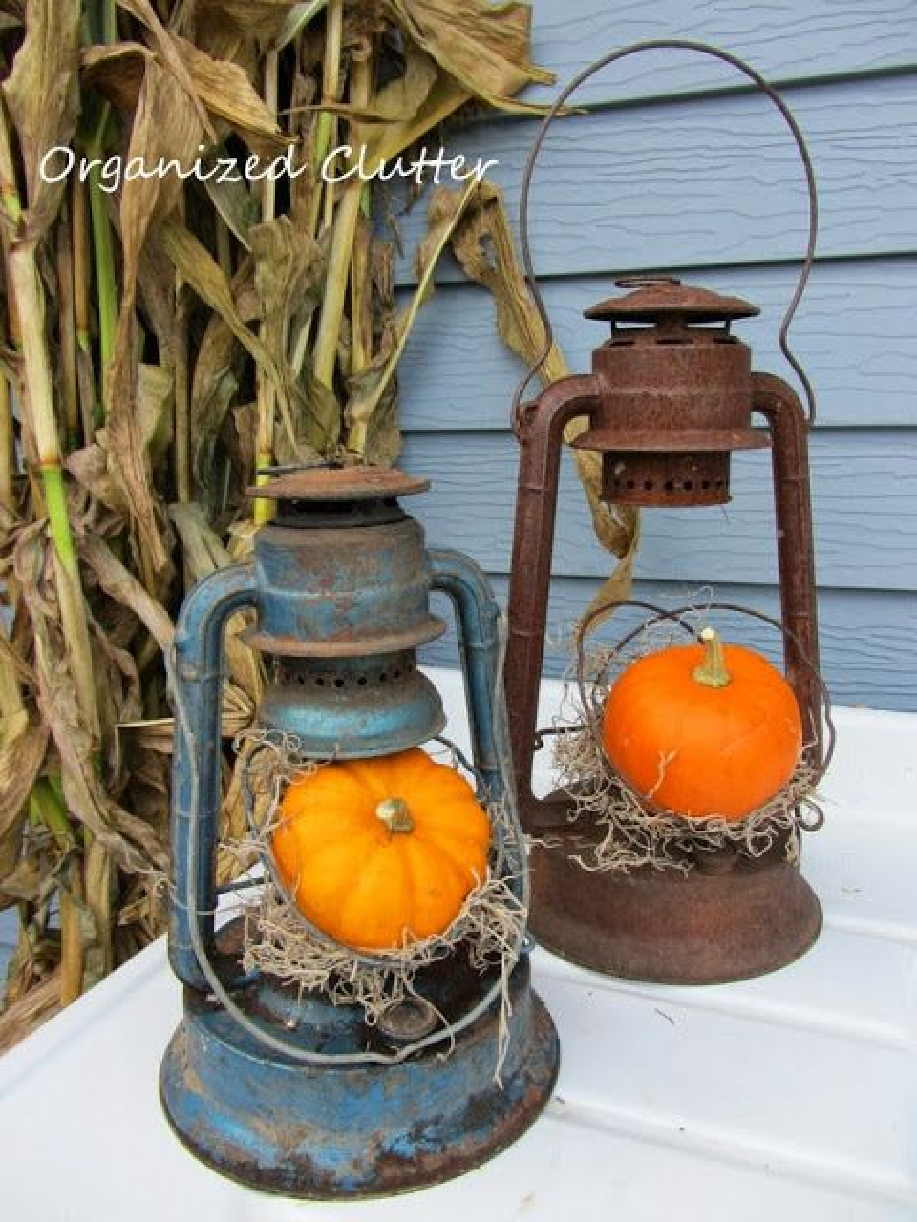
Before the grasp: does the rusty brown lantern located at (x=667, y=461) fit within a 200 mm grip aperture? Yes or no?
Yes.
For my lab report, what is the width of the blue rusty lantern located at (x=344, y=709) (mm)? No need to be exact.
Around 143 mm.
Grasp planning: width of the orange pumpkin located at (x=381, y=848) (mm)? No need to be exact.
Around 90 mm.
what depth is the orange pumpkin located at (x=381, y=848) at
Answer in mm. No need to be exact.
Around 710 mm.
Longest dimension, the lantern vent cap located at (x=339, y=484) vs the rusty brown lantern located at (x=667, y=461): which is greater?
The rusty brown lantern.
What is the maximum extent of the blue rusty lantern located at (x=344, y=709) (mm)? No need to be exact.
Around 303 mm.
